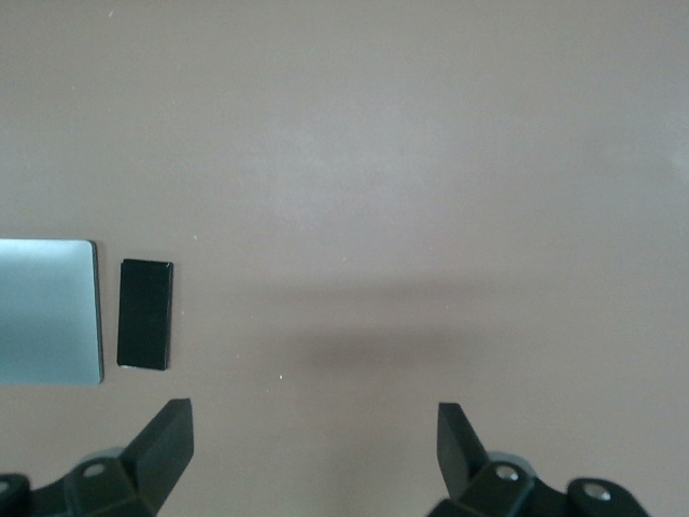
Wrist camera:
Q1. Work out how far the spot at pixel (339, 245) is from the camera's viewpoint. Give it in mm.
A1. Approximately 583 millimeters

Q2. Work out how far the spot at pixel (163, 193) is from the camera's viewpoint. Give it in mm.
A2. Approximately 581 millimeters

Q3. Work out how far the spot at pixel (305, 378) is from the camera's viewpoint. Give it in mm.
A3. Approximately 604 millimeters

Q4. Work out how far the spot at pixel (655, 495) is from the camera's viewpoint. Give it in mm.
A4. Approximately 609 millimeters

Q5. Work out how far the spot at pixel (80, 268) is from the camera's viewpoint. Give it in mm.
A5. Approximately 591 millimeters

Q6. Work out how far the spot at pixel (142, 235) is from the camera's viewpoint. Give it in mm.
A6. Approximately 588 millimeters

